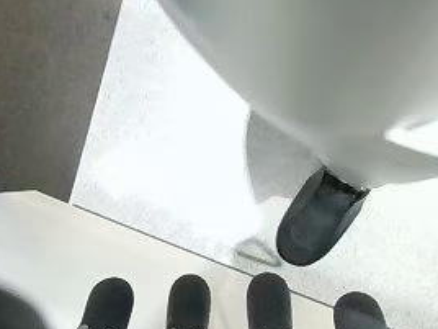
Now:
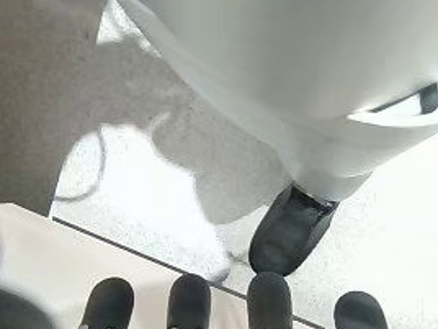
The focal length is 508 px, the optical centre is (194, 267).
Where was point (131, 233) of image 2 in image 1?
[154, 220]
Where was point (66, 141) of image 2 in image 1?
[86, 126]
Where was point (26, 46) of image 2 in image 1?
[44, 28]
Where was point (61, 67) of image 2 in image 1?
[80, 50]
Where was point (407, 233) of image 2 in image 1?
out of view
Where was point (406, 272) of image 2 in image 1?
out of view
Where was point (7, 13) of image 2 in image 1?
out of view
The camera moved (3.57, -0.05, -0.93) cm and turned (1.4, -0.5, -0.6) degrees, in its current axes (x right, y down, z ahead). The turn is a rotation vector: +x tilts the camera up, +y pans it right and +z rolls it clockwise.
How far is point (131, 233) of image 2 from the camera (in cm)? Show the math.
Same point in image 1: (154, 220)
Lens distortion: small
Corrected for the turn = (154, 220) rotated by (-1.4, 0.5, 0.6) degrees = (159, 232)
Parallax in x = 159 - 131 = 28 px
Pixels from centre = 159 - 194 = -35 px
Depth = (focal length × move right - pixels from centre × move ahead) / parallax = (508 × 3.57 - (-35) × (-0.93)) / 28 = (1813.56 - 32.55) / 28 = 1781.01 / 28 = 63.6 cm
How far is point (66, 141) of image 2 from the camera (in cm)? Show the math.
Same point in image 1: (86, 126)
Lens distortion: small
Corrected for the turn = (86, 126) rotated by (-1.4, 0.5, 0.6) degrees = (93, 138)
Parallax in x = 93 - 66 = 27 px
Pixels from centre = 93 - 194 = -101 px
Depth = (focal length × move right - pixels from centre × move ahead) / parallax = (508 × 3.57 - (-101) × (-0.93)) / 27 = (1813.56 - 93.93) / 27 = 1719.63 / 27 = 63.7 cm
